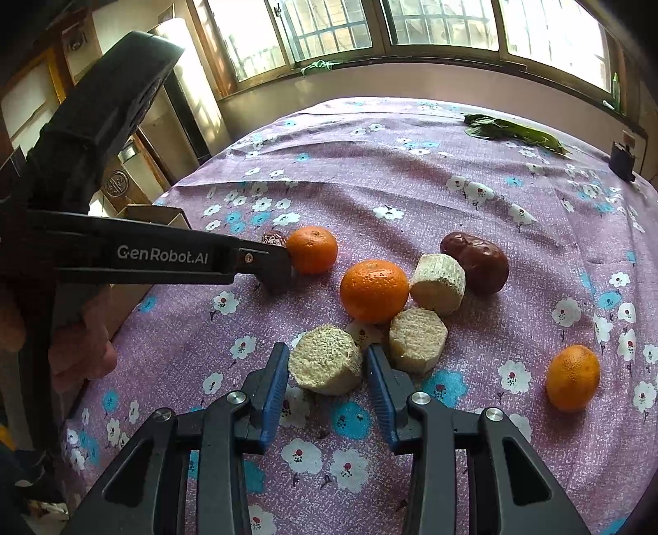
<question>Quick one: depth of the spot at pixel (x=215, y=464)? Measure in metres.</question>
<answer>Roughly 0.048 metres.</answer>
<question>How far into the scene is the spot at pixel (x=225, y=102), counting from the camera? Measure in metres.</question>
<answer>Approximately 1.527 metres.</answer>
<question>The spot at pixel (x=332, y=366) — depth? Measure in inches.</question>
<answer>Close to 4.3 inches.</answer>
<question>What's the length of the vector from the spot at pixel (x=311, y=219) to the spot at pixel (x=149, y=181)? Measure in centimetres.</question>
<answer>Straight line: 205.8 centimetres.</answer>
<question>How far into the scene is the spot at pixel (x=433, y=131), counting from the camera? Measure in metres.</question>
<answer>About 0.312 metres.</answer>
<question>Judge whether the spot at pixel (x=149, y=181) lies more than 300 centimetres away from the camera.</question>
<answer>nope</answer>
